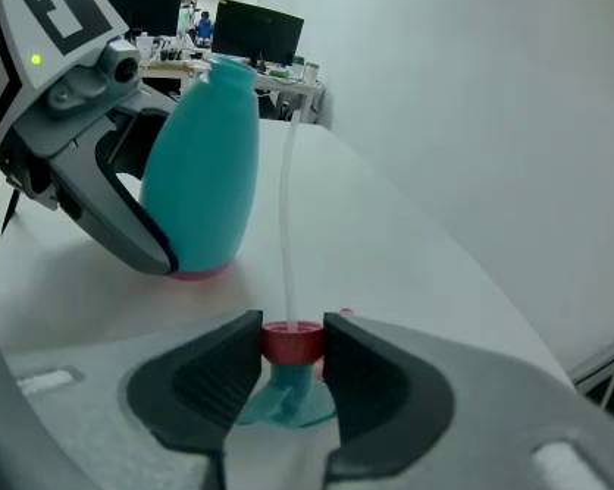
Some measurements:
<question>Could you figure out which of point (475, 326) and point (103, 121) is farther away?</question>
<answer>Point (475, 326).</answer>
<question>how far away is the dip tube at (285, 223) from the camera in this shot
Report lengths in metres.</question>
<answer>0.256 metres.</answer>
<question>What distance separates point (350, 60) from the camera? Report lengths in metres.</question>
<answer>1.118 metres.</answer>
<question>Which is more close to camera, point (272, 264) or point (417, 178)?</question>
<answer>Point (272, 264).</answer>
<question>Determine the distance from the dip tube at (285, 223) to point (103, 121). Report lengths in metres.</question>
<answer>0.199 metres.</answer>
<question>Estimate the camera's range to point (381, 15). Report lengths in metres.</question>
<answer>0.823 metres.</answer>
<question>what depth is point (435, 269) at
Report lengths in metres.</question>
<answer>0.289 metres.</answer>
<question>Compute the norm of the vector from point (381, 15) to point (435, 269). Report lengths in metres.</question>
<answer>1.451 metres.</answer>
